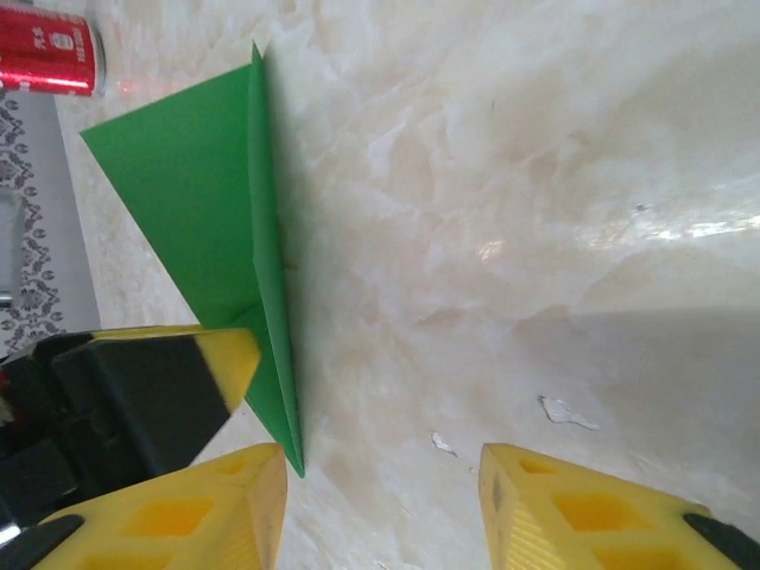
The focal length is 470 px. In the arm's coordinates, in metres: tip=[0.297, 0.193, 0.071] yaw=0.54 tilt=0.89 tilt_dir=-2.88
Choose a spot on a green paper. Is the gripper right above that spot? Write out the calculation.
Green paper: at (185, 159)
Going straight down, the gripper lands at: (548, 381)
Error right in the picture ≈ -0.162 m
Error up in the picture ≈ 0.064 m
Picture right, in the arm's axes = (cos(yaw), sin(yaw)) = (cos(0.54), sin(0.54)) = (0.858, 0.514)
Picture up, in the arm's axes = (-sin(yaw), cos(yaw)) = (-0.514, 0.858)
Move = error right × picture right + error up × picture up = -0.162 × (0.858, 0.514) + 0.064 × (-0.514, 0.858) = (-0.172, -0.028) m
Goal = tip + move = (0.297, 0.193) + (-0.172, -0.028) = (0.125, 0.165) m
Distance to move = √((-0.172)² + (-0.028)²) = 0.174 m
Lined up (within 0.02 m)? 0.174 ≥ 0.02, so no
